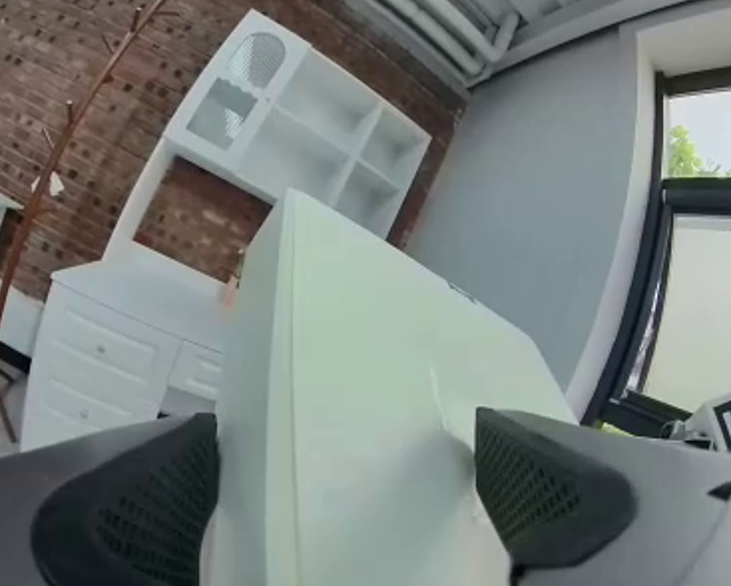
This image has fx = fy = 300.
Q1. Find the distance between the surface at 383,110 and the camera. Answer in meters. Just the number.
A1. 1.249

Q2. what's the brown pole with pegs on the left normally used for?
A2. hanging coats and hats

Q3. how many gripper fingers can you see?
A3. There are two gripper fingers.

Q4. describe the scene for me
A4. A gripper's two dark, textured fingers are on either side of a large pale box-like object in the foreground. Behind it is a white desk with drawers and a shelved hutch against a brick wall, with a branched brown stand to the left. A grey wall and a dark-framed window are on the right, and pipes run along the ceiling.

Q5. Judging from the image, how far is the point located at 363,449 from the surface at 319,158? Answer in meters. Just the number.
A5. 1.483

